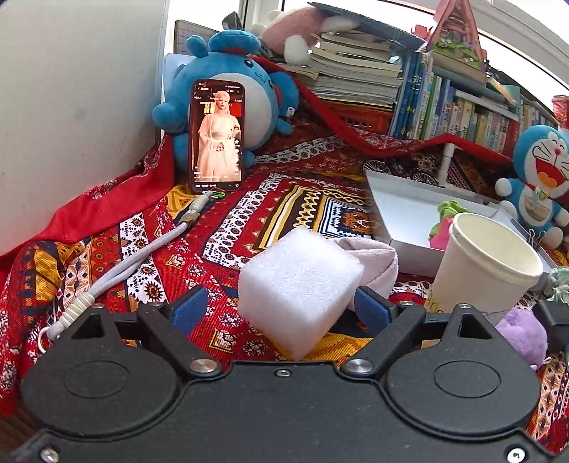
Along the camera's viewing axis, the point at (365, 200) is 0.38 m out.
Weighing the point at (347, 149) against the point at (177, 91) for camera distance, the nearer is the point at (177, 91).
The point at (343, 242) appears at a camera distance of 0.20 m.
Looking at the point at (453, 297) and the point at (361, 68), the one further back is the point at (361, 68).
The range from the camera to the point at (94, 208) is 0.26 m.
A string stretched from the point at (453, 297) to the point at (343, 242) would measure 0.09 m.
